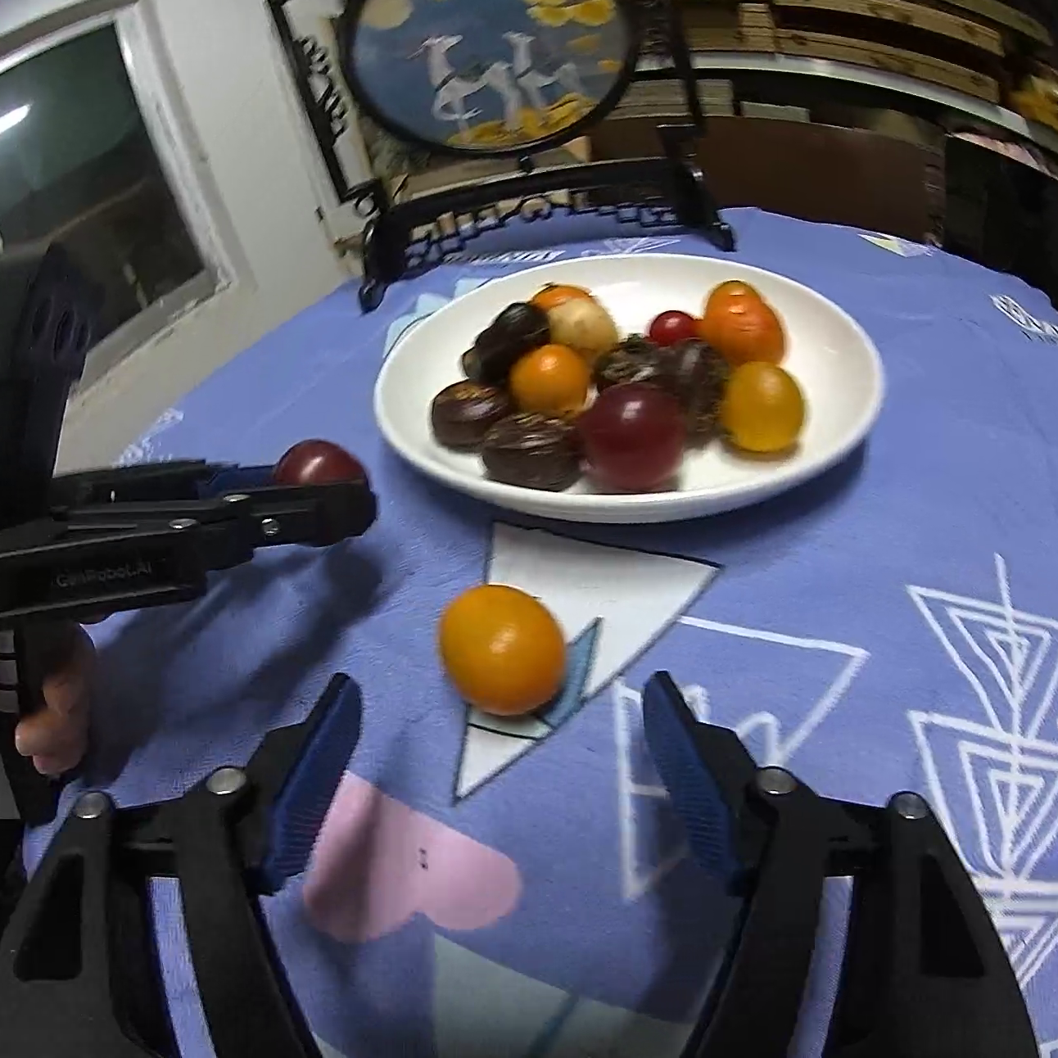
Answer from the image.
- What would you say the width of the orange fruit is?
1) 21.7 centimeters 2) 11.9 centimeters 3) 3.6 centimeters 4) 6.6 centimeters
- 3
